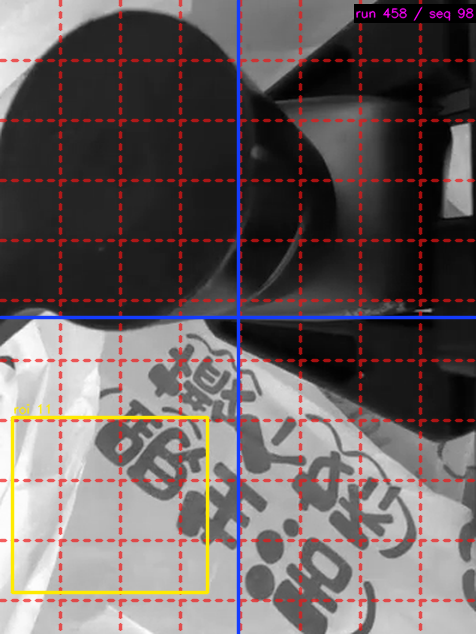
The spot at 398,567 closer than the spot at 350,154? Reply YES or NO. NO
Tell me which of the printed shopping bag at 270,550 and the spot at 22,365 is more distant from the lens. the printed shopping bag at 270,550
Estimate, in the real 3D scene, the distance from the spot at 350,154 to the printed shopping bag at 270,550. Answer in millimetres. about 128 mm
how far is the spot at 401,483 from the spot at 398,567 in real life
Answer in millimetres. about 25 mm
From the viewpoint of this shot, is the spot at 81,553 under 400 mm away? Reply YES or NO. YES
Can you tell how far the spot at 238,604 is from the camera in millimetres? about 141 mm
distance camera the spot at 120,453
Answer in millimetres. about 154 mm
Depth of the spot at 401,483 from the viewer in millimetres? about 155 mm
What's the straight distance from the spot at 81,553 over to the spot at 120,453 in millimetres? about 30 mm
